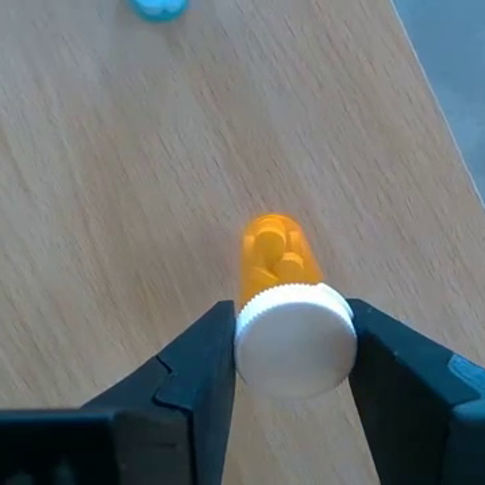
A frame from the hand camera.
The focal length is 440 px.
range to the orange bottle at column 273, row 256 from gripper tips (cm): 2.8
